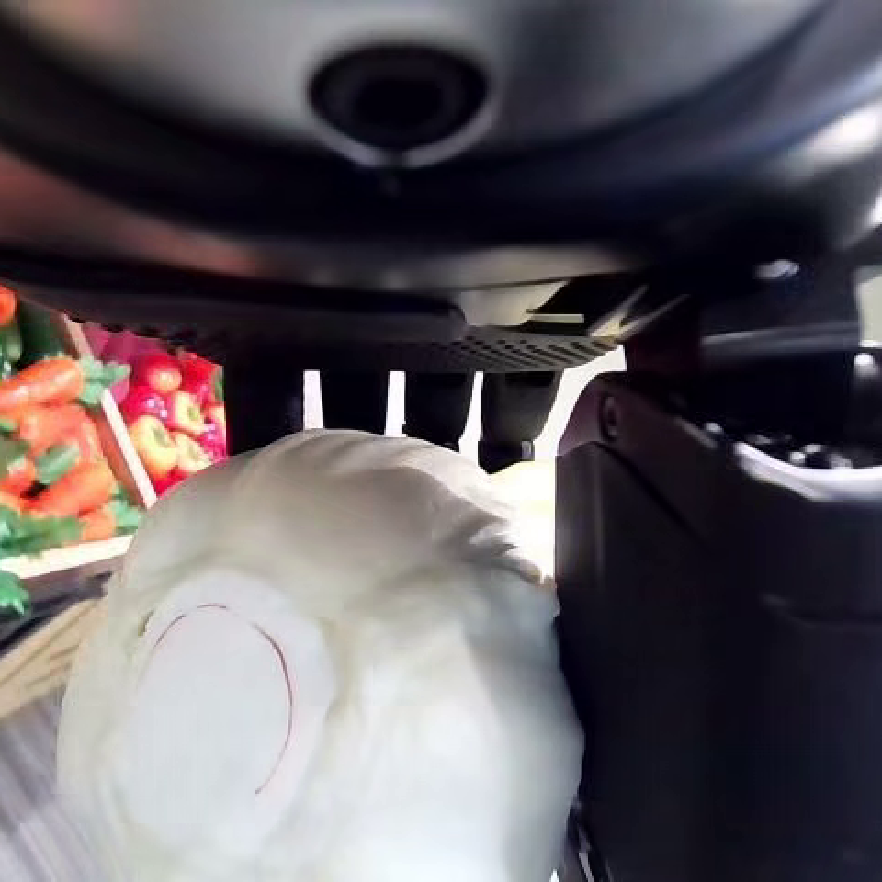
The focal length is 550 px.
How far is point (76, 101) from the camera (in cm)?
3.8
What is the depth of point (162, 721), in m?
0.08
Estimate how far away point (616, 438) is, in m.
0.06
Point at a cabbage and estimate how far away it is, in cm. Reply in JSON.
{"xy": [318, 693], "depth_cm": 7.0}
